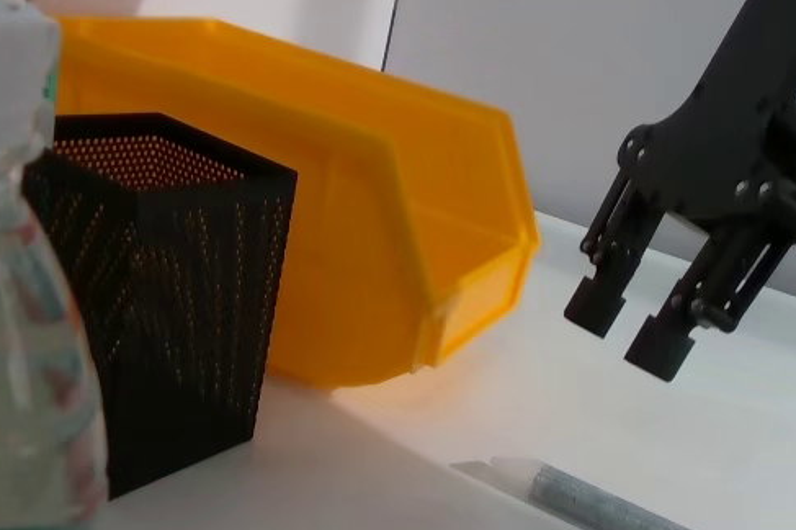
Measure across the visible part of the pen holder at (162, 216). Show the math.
True size: about 12.8 cm
Edges: (140, 115), (235, 445)
Apparent size = sqrt((235 - 140)^2 + (445 - 115)^2) = 343 px
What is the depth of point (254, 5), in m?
0.656
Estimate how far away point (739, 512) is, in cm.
42.7
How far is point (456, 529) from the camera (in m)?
0.364
